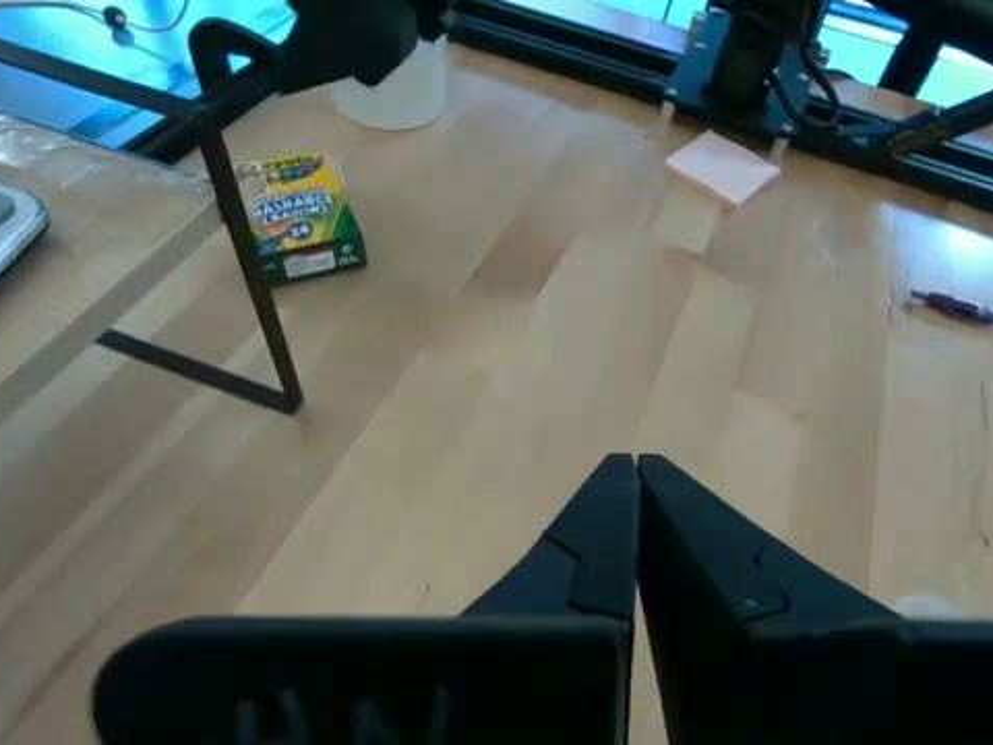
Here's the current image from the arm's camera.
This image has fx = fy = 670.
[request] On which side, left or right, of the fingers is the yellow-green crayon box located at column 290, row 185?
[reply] left
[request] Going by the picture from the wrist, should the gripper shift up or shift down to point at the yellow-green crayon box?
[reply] up
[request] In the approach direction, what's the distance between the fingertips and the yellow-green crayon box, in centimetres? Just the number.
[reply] 36.7
